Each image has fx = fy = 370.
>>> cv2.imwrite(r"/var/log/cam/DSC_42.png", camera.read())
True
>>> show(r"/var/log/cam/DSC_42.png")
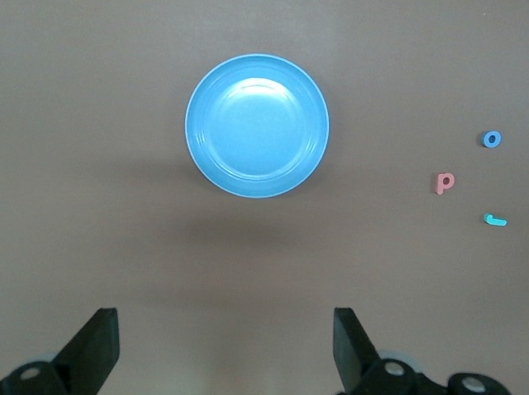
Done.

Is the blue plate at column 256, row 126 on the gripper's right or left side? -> Right
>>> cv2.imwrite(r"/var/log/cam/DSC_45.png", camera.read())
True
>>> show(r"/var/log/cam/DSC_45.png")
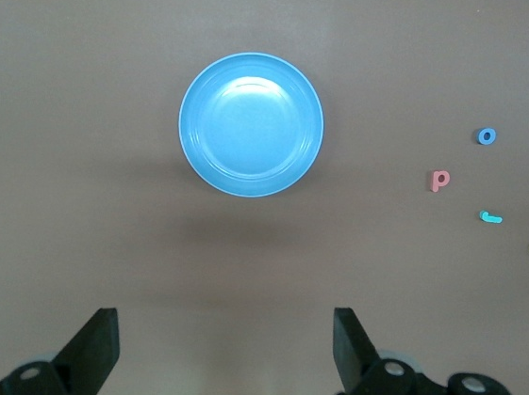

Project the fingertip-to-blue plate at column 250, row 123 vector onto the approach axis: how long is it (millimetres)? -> Approx. 363 mm
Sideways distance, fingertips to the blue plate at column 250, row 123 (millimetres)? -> 11 mm to the right
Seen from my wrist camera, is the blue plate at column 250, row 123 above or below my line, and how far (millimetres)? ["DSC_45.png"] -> 108 mm up
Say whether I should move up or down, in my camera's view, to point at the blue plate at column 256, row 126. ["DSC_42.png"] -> Up
